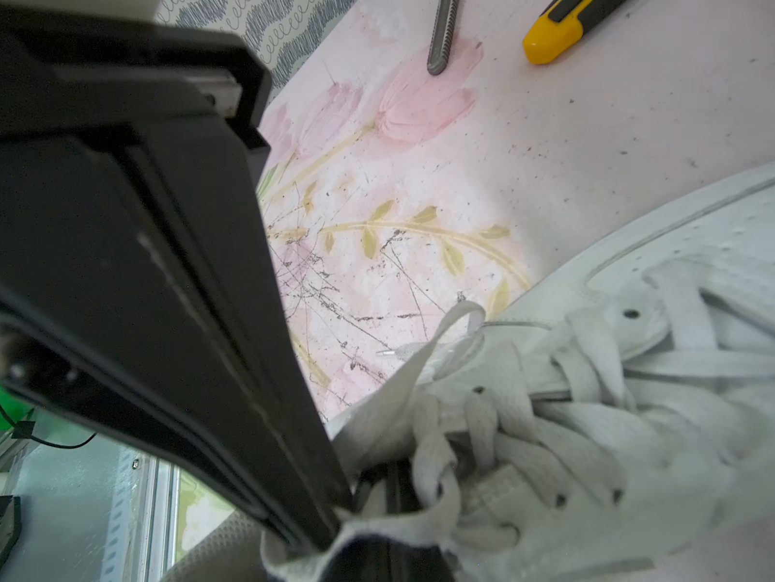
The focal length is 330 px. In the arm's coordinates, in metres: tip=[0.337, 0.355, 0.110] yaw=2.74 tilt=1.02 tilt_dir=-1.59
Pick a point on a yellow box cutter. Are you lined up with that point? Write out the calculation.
Yellow box cutter: at (569, 19)
Spot straight below the gripper: (384, 470)
Offset right in the image ≈ 0.094 m
Offset up in the image ≈ 0.236 m
Image right, in the arm's axes = (cos(yaw), sin(yaw)) = (cos(2.74), sin(2.74)) = (-0.920, 0.391)
Image up, in the arm's axes = (-sin(yaw), cos(yaw)) = (-0.391, -0.920)
Move = offset right * image right + offset up * image up = 0.094 * (-0.920, 0.391) + 0.236 * (-0.391, -0.920) = (-0.179, -0.180) m
New position = tip + move = (0.337, 0.355) + (-0.179, -0.180) = (0.158, 0.175) m
Length of the move = sqrt((-0.179)^2 + (-0.180)^2) = 0.254 m
Lined up (within 0.02 m)? 0.254 >= 0.02, so no
